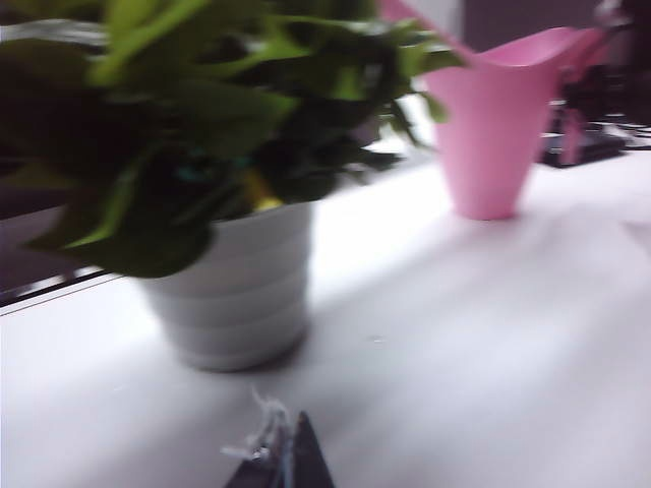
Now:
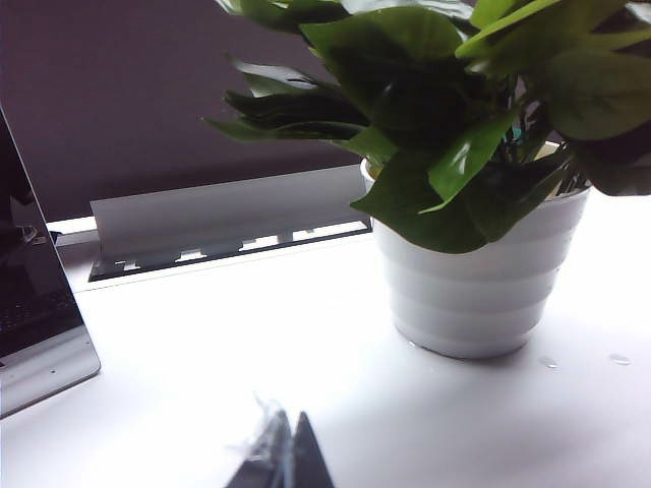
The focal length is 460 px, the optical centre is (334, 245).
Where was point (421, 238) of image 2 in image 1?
[115, 270]
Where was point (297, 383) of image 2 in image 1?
[57, 441]
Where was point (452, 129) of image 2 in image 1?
[124, 157]
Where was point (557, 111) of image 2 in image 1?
[198, 136]
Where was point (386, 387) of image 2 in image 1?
[157, 421]
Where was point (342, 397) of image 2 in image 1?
[107, 443]
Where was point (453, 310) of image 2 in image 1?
[214, 327]
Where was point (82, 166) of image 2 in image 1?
out of view
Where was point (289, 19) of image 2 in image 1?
out of view
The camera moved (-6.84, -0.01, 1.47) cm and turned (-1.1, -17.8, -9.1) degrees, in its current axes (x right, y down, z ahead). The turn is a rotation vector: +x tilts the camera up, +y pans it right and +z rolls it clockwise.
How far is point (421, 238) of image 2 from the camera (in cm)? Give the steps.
Same point in image 1: (115, 270)
Lens distortion: small
Without the rotation = (115, 270) rotated by (1.1, 17.8, 9.1) degrees = (271, 238)
Disparity in x = 271 - 421 = -150 px
Pixels from centre = 271 - 334 = -63 px
Depth = (focal length · move right - pixels from centre · move ahead) / disparity = (460 · (-6.84) - (-63) · 1.47) / (-150) = (-3146.4 - (-92.61)) / (-150) = -3053.79 / (-150) = 20.4 cm
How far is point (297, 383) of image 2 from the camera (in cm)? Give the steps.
Same point in image 1: (57, 441)
Lens distortion: small
Without the rotation = (57, 441) rotated by (1.1, 17.8, 9.1) degrees = (204, 377)
Disparity in x = 204 - 297 = -93 px
Pixels from centre = 204 - 334 = -130 px
Depth = (focal length · move right - pixels from centre · move ahead) / disparity = (460 · (-6.84) - (-130) · 1.47) / (-93) = (-3146.4 - (-191.1)) / (-93) = -2955.3 / (-93) = 31.8 cm
